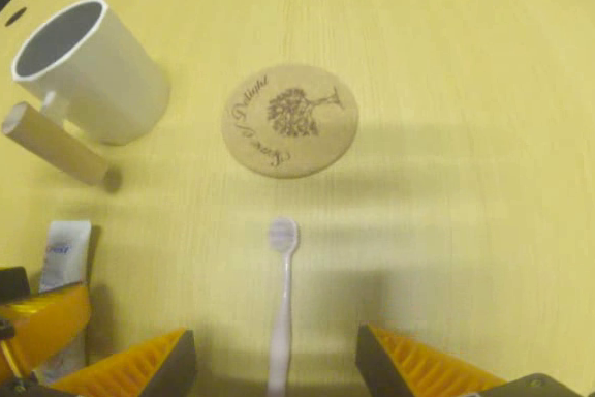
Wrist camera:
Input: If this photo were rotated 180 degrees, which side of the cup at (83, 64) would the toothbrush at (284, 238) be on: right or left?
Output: left
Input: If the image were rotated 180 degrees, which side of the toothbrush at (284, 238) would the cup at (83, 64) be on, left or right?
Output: right
